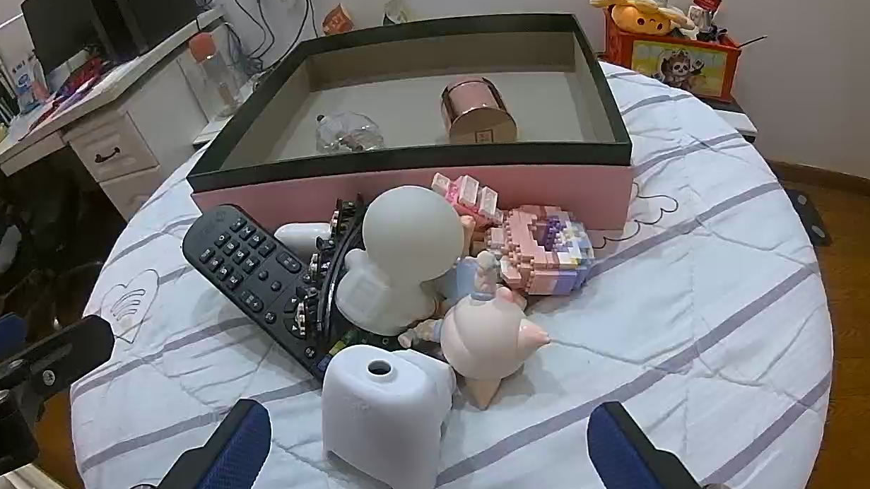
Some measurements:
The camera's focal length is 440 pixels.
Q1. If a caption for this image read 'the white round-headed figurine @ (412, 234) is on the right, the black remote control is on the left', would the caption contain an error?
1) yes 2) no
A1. 2) no

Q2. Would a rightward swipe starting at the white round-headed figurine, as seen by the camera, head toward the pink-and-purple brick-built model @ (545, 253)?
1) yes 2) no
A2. 1) yes

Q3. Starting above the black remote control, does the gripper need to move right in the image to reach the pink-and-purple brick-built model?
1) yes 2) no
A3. 1) yes

